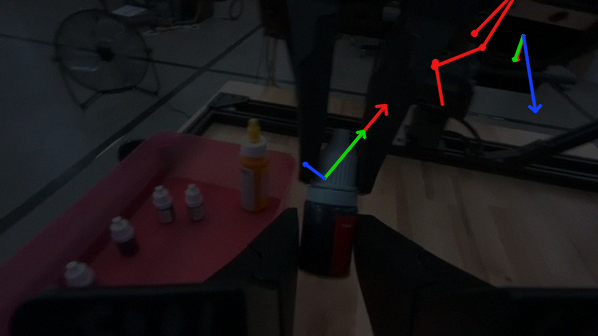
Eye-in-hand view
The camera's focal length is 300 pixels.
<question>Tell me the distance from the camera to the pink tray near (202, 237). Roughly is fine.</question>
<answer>It's roughly 34 centimeters from the lens.</answer>
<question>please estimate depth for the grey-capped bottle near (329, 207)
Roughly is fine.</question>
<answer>It's roughly 10 centimeters from the lens.</answer>
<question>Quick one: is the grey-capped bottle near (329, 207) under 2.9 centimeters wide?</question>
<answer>yep</answer>
